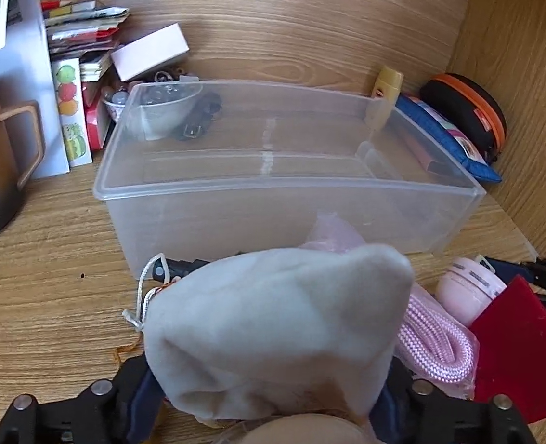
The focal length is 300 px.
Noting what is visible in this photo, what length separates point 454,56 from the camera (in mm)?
387

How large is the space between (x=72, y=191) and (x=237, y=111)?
0.548 ft

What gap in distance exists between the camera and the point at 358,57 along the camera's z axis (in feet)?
1.23

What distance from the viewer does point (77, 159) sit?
0.787 ft

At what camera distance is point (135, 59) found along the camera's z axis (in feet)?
0.76

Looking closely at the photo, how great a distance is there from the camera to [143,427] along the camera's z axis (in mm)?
64

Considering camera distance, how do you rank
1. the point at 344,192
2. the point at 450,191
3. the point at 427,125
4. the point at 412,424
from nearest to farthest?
the point at 412,424 < the point at 344,192 < the point at 450,191 < the point at 427,125

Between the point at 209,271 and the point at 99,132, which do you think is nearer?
the point at 209,271

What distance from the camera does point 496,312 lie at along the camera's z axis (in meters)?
0.12

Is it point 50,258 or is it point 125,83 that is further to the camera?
point 125,83

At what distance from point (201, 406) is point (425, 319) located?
9.9cm

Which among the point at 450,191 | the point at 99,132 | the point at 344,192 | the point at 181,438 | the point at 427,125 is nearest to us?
the point at 181,438

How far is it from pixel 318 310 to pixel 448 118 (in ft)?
1.41

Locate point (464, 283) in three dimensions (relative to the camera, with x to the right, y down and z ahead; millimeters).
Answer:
(118, 35, 152)

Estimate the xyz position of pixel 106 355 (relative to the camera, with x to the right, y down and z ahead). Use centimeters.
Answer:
(-9.0, 7.0, 13.0)

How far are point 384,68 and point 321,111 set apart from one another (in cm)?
18.0

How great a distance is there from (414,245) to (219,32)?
31.5 cm

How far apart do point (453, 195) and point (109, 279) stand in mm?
236

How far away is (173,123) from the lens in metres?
0.26

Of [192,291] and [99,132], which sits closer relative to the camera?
[192,291]

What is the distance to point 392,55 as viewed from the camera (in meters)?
0.38

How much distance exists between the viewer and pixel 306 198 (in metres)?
0.15

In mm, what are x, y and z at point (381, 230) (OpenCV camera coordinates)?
(73, 5, 190)
